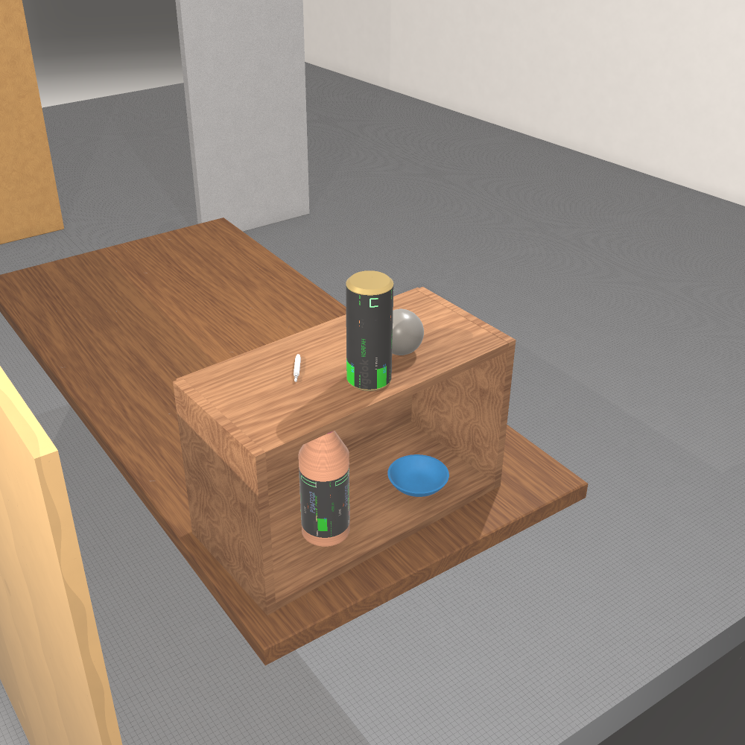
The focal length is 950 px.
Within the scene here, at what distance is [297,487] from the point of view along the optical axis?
1.312 m

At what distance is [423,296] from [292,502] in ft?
1.094

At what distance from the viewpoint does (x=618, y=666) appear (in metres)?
2.083

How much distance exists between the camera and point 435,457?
1371 mm

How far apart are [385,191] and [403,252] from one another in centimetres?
62.5

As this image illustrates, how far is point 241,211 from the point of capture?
3895 millimetres

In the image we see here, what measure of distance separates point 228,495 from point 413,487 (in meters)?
0.304

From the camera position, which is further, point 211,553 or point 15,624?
point 15,624

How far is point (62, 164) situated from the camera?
4575 mm

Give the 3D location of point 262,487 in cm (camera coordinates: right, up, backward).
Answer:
(-11.9, -12.5, -103.0)

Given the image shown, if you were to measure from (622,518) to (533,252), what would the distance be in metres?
1.573

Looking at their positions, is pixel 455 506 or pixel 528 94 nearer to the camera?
pixel 455 506

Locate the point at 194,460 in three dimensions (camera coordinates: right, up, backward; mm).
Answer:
(-216, -106, -1151)

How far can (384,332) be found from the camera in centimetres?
106.6

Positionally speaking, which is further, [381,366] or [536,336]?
[536,336]

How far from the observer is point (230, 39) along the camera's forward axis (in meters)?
3.523

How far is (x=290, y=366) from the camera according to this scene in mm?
1150
